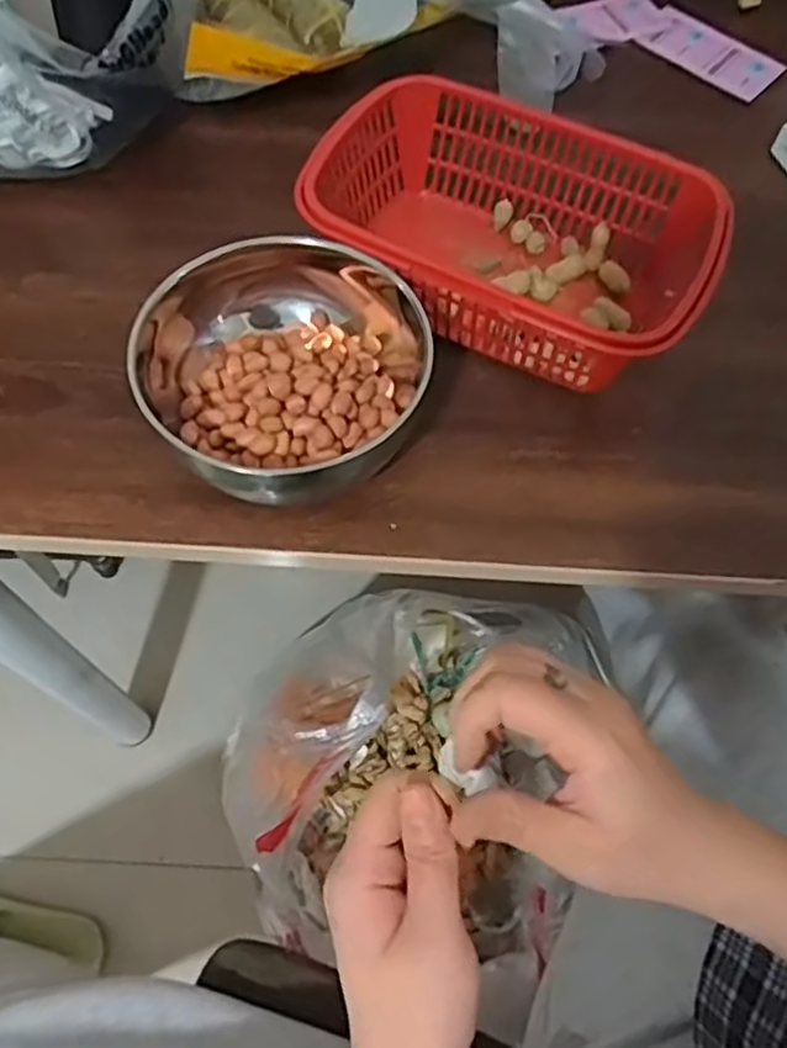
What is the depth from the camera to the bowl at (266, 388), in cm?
36.5
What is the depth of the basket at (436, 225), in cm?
40.0
